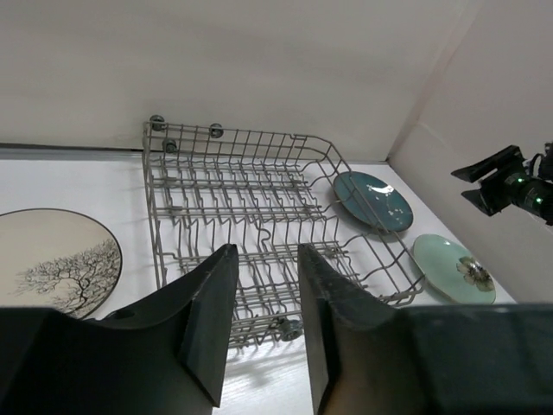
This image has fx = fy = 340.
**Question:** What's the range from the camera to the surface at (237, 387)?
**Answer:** 43.7 cm

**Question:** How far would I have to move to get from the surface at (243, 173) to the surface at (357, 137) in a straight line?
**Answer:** 39.1 cm

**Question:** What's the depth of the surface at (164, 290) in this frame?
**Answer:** 9.3 cm

